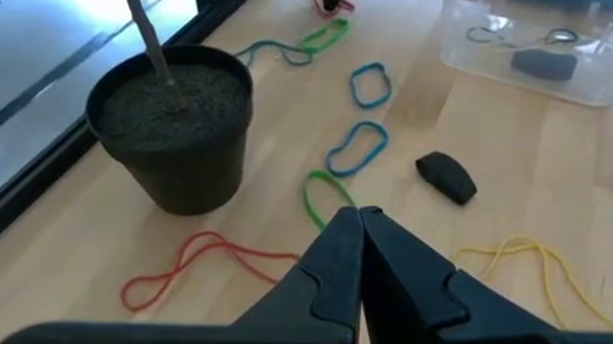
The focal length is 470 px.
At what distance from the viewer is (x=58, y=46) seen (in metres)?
2.022

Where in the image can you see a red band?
[177,269]

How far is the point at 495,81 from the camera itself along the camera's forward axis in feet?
1.589

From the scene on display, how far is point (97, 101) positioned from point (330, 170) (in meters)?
0.197

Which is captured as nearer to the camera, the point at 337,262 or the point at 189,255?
the point at 337,262

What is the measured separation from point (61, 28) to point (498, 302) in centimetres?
246.4

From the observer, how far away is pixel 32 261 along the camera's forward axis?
0.360 meters

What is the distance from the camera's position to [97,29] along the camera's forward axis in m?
2.104

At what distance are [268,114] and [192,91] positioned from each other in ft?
0.370

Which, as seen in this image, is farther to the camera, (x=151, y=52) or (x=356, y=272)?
(x=151, y=52)

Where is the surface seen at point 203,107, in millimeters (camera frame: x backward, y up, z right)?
(-348, 49, -78)

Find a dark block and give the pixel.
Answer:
(544, 65)

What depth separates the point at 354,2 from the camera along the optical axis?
0.593m

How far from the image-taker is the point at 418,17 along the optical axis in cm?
56.6

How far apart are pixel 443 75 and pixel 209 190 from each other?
0.929 feet

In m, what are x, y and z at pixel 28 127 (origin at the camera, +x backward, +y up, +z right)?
(-1.684, 0.165, -1.025)

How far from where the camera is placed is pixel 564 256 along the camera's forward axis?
35.2 centimetres

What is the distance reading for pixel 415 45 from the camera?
53.0 centimetres

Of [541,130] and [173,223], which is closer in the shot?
[173,223]
